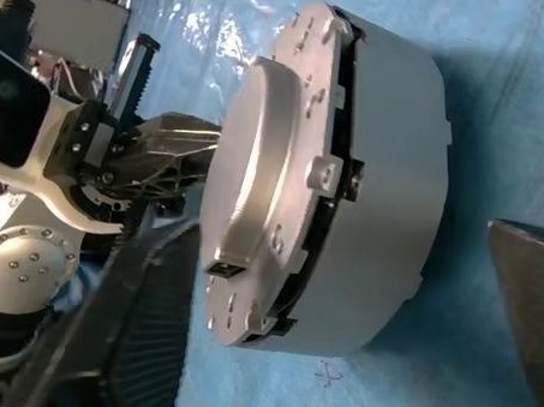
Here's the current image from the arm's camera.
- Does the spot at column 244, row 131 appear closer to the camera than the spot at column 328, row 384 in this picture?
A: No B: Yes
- B
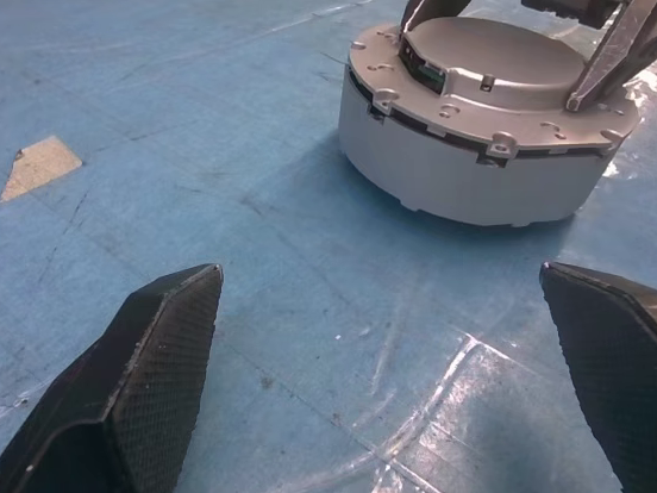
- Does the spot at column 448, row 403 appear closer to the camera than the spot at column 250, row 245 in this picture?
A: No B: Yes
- B
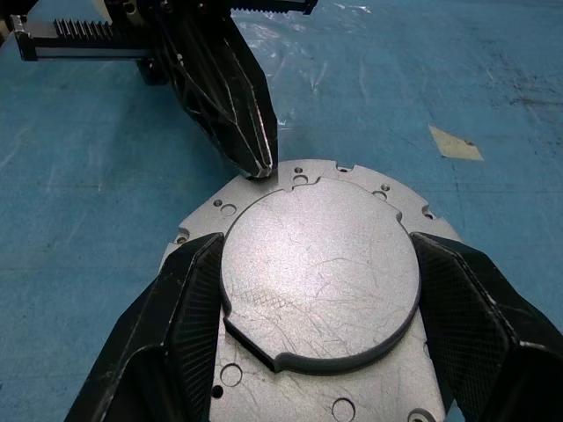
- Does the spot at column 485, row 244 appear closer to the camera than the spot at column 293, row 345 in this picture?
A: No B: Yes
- A
